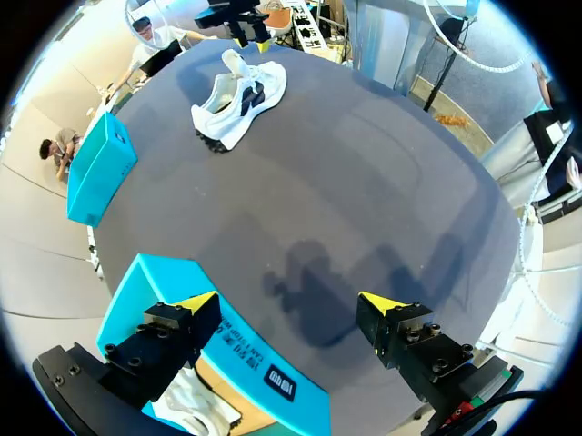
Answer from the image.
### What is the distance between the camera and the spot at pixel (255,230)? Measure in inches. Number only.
13.2

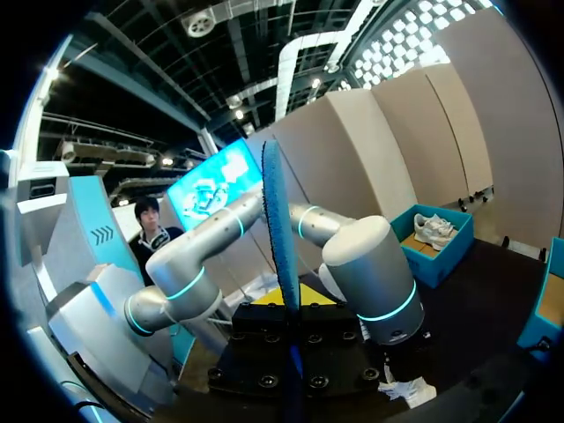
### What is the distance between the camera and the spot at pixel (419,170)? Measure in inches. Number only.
72.7

